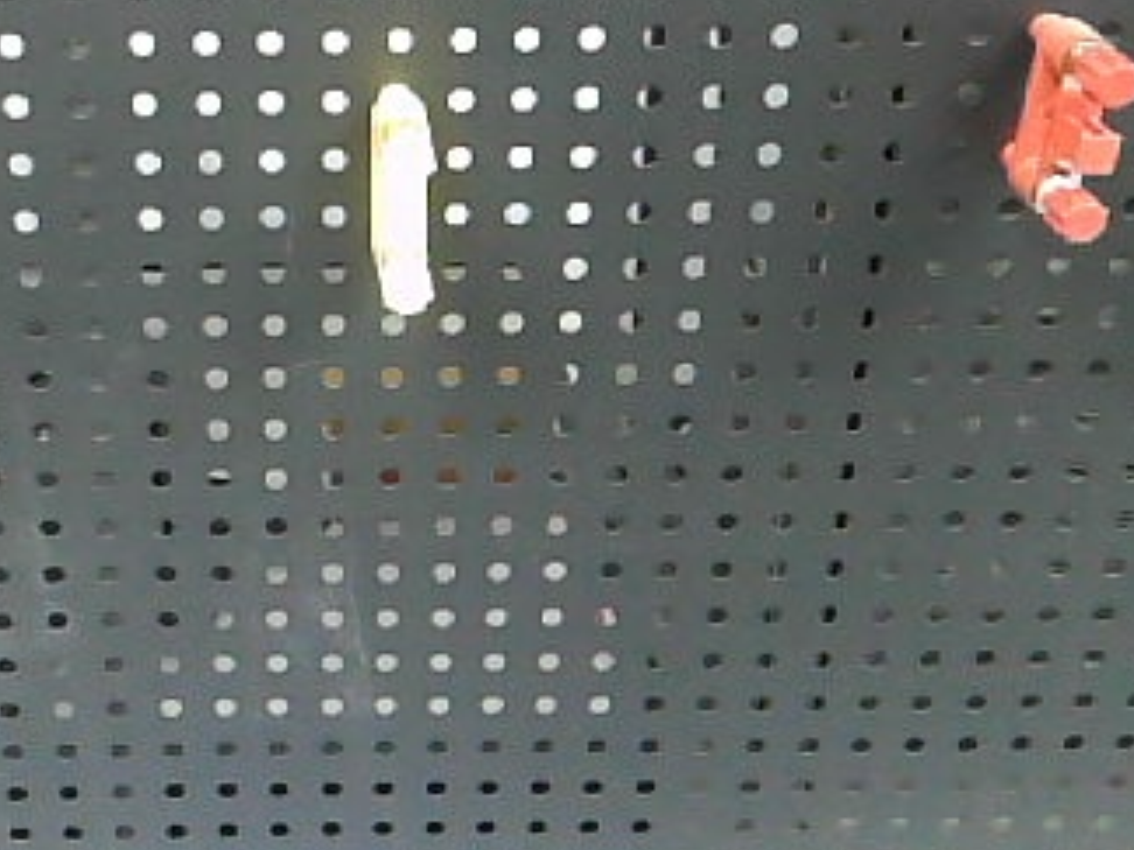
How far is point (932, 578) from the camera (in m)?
0.495
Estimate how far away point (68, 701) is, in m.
0.508
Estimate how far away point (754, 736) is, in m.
0.517
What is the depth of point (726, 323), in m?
0.456
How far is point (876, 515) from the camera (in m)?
0.483
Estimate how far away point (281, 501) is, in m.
0.479
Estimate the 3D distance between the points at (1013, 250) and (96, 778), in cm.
30.3
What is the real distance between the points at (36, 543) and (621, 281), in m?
0.177
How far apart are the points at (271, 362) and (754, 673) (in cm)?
17.5
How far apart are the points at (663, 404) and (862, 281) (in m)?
0.061
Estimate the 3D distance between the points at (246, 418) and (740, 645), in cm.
16.1
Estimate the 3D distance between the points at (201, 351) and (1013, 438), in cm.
22.6
